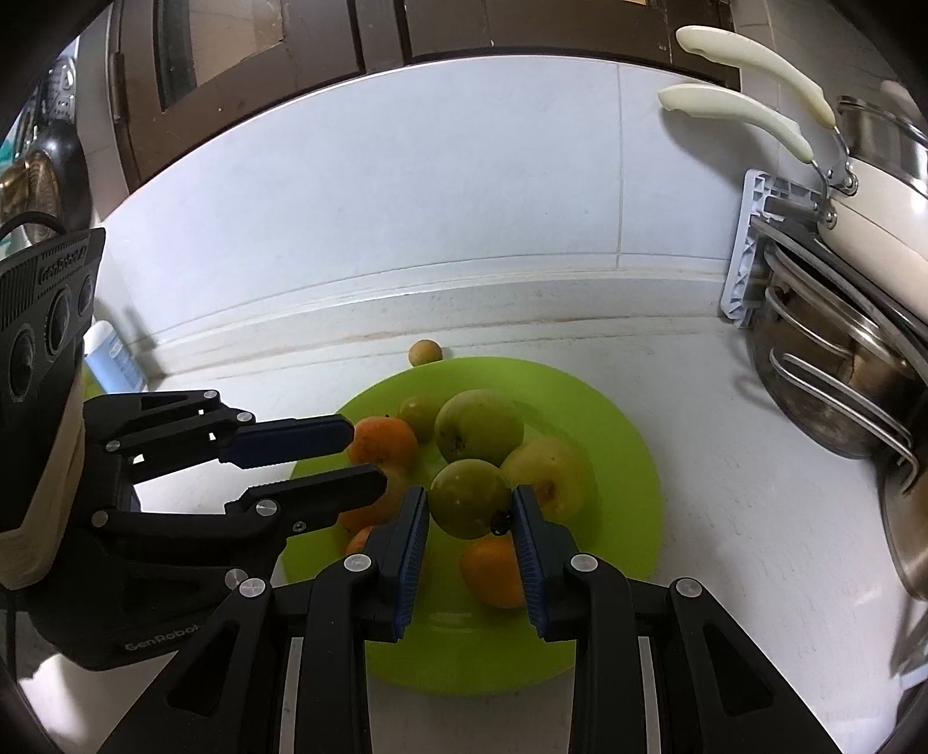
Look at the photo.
Prompt: Which would a lidar pulse from the camera bounce back from sooner: the round green fruit at pixel column 470, row 499 or the small tan fruit at pixel column 425, row 352?
Response: The round green fruit.

Prompt: Reading the picture downward from its upper edge, which comes last, the round green fruit at pixel column 470, row 499 or the small tan fruit at pixel column 425, row 352?
Response: The round green fruit.

Prompt: To drag the lime-green plate at pixel column 627, row 464 away from the centre of the photo, which way should it be pulled, right or left?
Response: Right.

Prompt: Would someone who claims the lime-green plate at pixel column 627, row 464 lies left of the image centre be mistaken?
Response: Yes.

